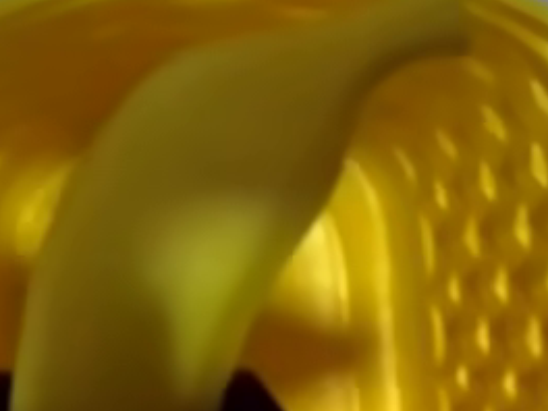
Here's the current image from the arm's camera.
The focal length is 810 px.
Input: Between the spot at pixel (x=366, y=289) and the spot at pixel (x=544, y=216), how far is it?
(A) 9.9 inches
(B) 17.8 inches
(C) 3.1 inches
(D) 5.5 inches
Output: C
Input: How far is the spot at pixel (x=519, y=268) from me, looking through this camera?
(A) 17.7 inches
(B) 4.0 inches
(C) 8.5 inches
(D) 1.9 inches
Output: C
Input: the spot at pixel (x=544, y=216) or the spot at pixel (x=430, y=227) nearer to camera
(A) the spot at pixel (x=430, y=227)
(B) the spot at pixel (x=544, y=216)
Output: B
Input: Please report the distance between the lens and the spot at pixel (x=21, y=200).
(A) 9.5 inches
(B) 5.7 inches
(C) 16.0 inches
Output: A
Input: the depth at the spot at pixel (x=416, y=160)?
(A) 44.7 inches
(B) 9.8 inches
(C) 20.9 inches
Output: B
